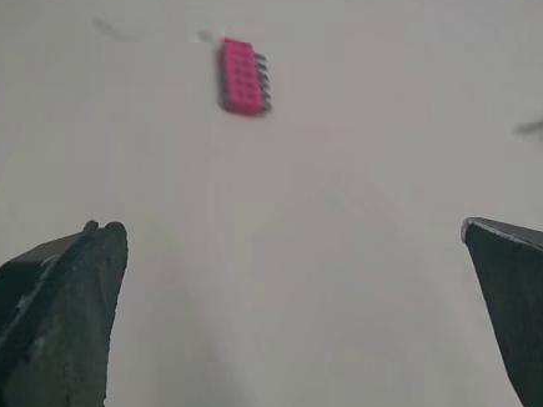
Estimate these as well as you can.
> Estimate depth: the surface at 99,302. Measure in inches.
3.3 inches.
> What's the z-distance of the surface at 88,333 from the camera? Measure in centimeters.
7.6 centimeters.
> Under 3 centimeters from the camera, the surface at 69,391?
No.
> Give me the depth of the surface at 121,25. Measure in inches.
9.3 inches.
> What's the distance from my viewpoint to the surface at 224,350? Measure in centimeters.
15.1 centimeters.
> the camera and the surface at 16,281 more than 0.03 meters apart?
Yes.
